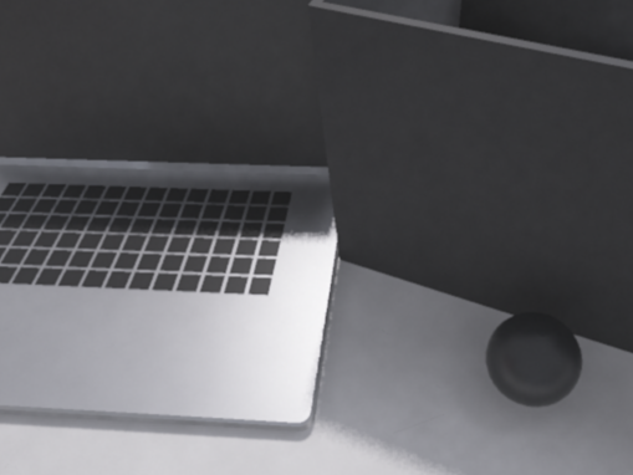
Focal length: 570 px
* **camera-to-spot at pixel <565, 29> distance:** 0.54 m
* **camera-to-laptop seen at <110, 183> distance:** 0.55 m
* **camera-to-ball seen at <534, 359> distance:** 0.34 m
* **camera-to-spot at pixel <414, 238> distance:** 0.41 m
* **camera-to-spot at pixel <124, 225> distance:** 0.51 m
* **camera-to-spot at pixel <15, 321> distance:** 0.46 m
